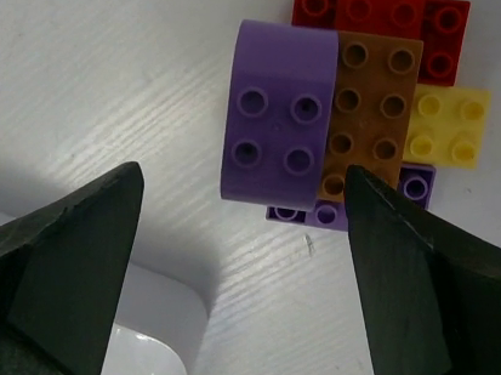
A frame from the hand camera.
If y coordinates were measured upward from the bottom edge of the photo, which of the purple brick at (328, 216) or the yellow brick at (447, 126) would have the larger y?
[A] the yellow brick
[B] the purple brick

A

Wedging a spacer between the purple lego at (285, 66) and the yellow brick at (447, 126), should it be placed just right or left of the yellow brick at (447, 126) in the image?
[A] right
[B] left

B

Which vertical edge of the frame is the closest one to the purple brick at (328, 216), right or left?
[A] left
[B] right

B

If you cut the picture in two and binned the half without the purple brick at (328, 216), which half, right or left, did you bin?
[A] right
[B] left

B

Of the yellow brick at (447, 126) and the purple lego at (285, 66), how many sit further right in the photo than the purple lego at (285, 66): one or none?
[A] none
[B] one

B

